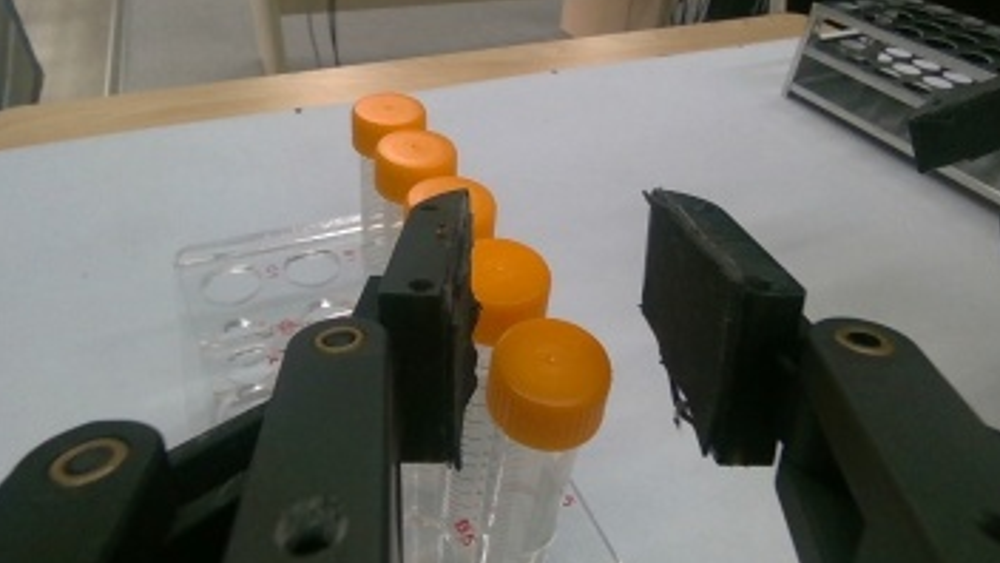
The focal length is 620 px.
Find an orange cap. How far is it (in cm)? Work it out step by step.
Pixel: (549, 371)
Opposite edges: (534, 448), (561, 323)
Size in the image = √((561 - 534)² + (448 - 323)²) = 128 px
Physical size ≈ 2.2 cm
Depth = focal length × physical size / size in the image = 620 × 2.2 / 128 = 10.7 cm
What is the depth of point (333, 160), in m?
0.368
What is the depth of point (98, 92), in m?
1.819
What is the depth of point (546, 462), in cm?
11.0
